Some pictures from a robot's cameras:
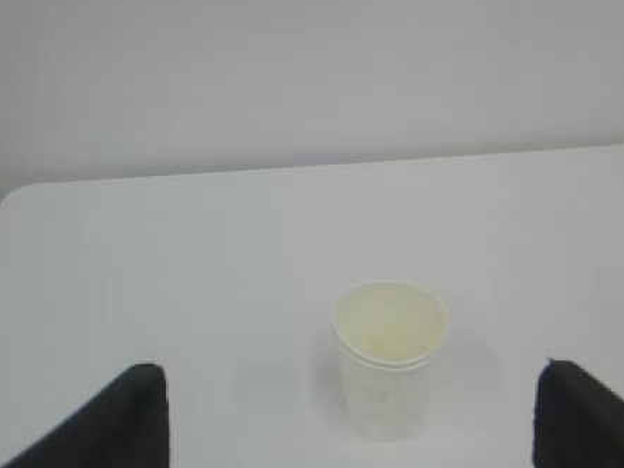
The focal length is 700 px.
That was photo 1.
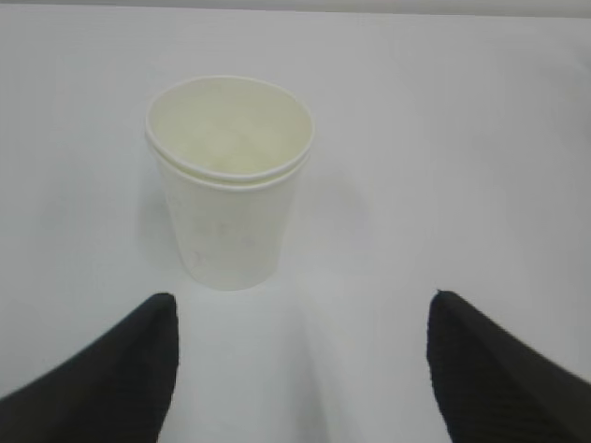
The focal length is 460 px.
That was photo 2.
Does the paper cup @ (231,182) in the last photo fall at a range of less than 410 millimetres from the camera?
yes
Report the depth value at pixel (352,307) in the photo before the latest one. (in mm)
approximately 453 millimetres
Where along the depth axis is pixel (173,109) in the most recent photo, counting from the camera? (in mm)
approximately 209 millimetres
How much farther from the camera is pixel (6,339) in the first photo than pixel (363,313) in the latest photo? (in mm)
309 millimetres
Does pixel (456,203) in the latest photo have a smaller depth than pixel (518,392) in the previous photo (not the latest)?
yes
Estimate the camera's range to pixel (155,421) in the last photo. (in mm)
approximately 105 millimetres
